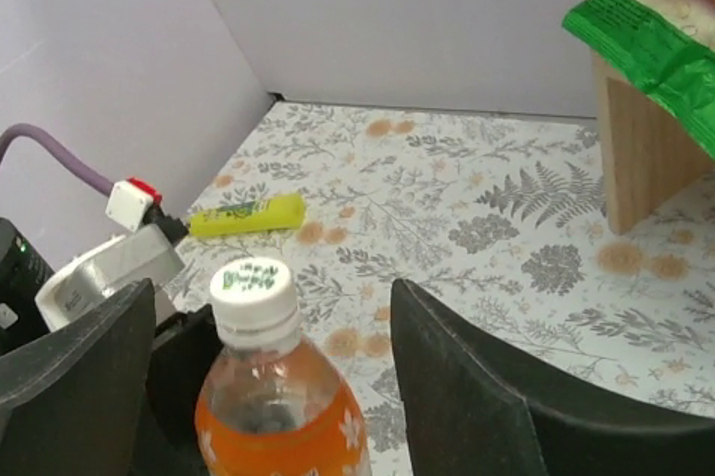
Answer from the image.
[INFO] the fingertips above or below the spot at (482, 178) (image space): below
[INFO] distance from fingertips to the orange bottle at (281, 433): 8 centimeters
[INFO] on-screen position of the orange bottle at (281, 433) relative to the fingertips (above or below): below
